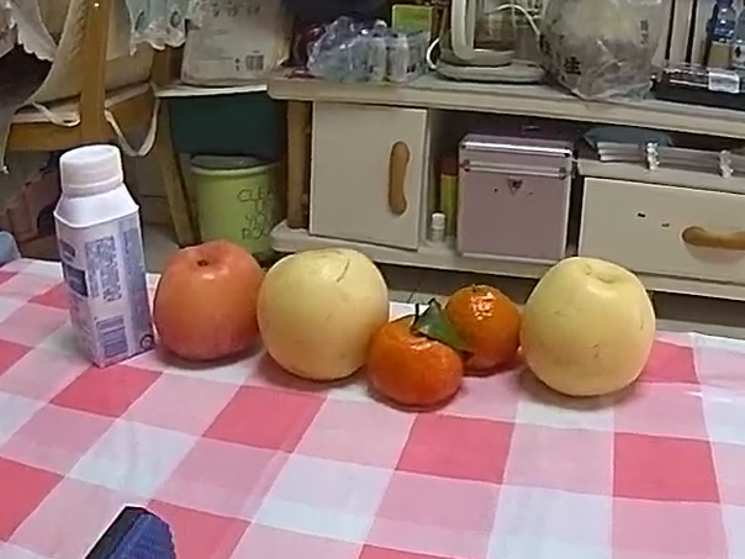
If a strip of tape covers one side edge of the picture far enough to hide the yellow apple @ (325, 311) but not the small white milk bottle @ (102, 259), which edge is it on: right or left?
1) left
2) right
2) right

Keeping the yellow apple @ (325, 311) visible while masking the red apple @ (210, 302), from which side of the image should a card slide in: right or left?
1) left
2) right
1) left

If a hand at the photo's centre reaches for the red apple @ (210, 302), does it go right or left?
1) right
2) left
2) left

